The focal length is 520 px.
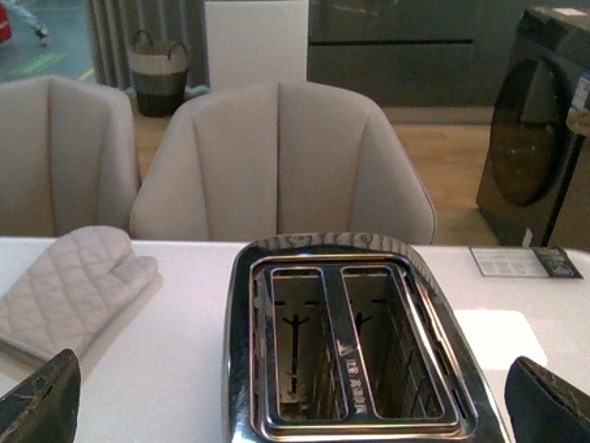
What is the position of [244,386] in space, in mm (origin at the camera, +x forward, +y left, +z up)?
(294, 29, -95)

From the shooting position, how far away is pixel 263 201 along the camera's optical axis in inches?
37.32

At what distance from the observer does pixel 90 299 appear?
0.612 m

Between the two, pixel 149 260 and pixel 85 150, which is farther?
pixel 85 150

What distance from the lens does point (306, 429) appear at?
0.269 meters

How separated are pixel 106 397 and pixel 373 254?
1.048 ft

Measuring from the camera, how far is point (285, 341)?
433 millimetres

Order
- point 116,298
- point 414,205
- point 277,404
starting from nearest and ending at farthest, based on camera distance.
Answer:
point 277,404 < point 116,298 < point 414,205

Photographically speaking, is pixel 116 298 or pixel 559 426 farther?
pixel 116 298

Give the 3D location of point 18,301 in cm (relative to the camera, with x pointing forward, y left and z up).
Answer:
(59.6, 33.4, -9.6)

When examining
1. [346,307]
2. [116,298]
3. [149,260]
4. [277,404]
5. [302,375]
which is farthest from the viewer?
[149,260]

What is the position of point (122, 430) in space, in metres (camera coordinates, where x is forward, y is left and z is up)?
(0.484, 0.169, -0.205)

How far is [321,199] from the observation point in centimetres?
94.1

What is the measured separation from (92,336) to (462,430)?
434mm

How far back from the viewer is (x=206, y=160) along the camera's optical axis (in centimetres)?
90.6

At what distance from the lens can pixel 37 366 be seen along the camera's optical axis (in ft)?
1.794

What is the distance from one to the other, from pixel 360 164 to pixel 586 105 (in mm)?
1094

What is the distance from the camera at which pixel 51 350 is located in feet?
1.719

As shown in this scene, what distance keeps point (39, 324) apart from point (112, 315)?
3.29 inches

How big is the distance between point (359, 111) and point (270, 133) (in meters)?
0.158

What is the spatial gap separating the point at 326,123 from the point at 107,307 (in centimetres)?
50.2

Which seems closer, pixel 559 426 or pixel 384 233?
pixel 559 426

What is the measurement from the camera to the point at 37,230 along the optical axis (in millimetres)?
1019
